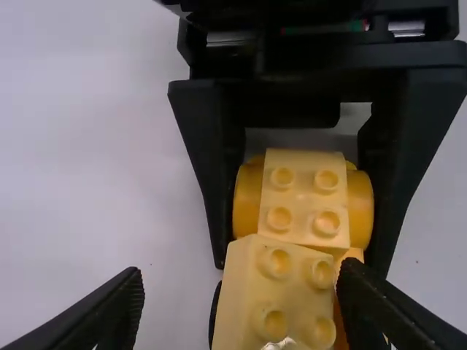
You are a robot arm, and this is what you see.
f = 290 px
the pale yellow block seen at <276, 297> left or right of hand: right
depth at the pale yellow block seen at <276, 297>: 8.6 cm
